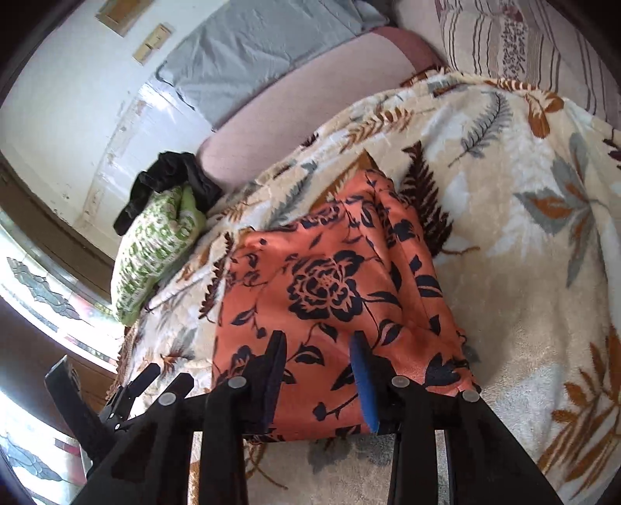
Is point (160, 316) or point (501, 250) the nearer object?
point (501, 250)

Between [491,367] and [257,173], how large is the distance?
623 millimetres

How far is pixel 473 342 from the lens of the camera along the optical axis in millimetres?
144

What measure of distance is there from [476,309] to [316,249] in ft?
0.546

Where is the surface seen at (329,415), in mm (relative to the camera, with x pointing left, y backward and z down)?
(-9, -132, 90)

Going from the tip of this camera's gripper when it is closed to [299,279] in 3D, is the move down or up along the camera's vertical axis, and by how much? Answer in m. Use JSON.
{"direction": "up", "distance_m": 0.032}

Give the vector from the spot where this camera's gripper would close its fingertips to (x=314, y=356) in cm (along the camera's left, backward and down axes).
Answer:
(0.2, -3.5, 2.3)

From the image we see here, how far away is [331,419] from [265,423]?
81 millimetres

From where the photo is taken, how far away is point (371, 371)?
0.284ft

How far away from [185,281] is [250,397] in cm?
52.0

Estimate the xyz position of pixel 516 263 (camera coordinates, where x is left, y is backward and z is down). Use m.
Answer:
(-0.166, -0.144, -0.008)

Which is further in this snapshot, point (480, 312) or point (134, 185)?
point (134, 185)

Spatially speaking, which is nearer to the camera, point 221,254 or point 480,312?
point 480,312

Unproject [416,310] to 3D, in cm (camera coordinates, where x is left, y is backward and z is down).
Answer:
(-6.7, -14.5, 2.4)

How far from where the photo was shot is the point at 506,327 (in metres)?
0.131

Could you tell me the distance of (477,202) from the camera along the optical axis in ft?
0.638

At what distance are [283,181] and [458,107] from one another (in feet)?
1.274

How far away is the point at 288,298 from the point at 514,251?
0.678 feet

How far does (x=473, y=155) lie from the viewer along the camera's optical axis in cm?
22.5

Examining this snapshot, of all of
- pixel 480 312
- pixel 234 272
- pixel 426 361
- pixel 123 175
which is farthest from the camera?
pixel 123 175

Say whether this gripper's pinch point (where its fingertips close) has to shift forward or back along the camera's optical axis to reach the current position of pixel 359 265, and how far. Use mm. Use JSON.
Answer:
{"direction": "forward", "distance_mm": 49}

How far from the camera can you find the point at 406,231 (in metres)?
0.179

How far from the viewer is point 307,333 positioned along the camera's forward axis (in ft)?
0.573

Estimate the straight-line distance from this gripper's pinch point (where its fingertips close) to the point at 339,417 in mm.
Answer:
55

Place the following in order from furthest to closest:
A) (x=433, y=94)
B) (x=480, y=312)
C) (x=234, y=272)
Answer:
(x=433, y=94) > (x=234, y=272) > (x=480, y=312)

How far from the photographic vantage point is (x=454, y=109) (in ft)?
0.924

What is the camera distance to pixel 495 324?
13.8 cm
